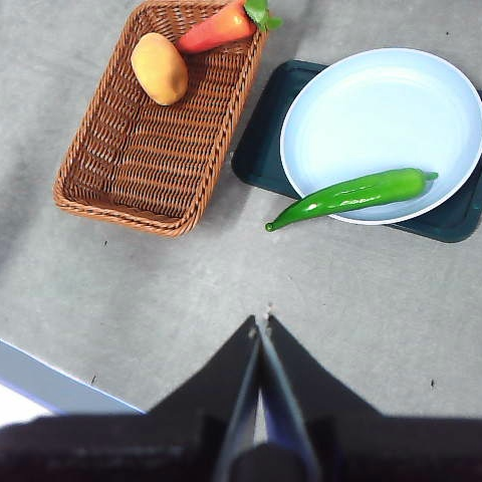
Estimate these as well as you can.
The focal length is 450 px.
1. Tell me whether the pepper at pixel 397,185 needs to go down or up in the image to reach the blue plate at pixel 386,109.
Up.
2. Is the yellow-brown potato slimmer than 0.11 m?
Yes.
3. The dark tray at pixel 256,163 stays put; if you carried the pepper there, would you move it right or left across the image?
Left.
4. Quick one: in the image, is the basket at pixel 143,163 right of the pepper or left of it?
Left.
